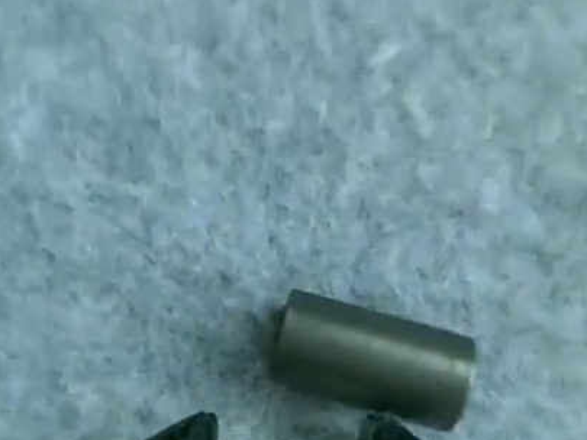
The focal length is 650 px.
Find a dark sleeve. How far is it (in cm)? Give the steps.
Location: (373, 359)
Opposite edges: (360, 406), (386, 314)
Size in the image = sqrt((386 - 360)^2 + (406 - 314)^2) = 96 px
Actual size: about 1.7 cm
Depth = focal length * actual size / size in the image = 650 * 1.7 / 96 = 11.5 cm
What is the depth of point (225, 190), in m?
0.13
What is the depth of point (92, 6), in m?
0.12
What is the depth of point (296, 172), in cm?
12.5
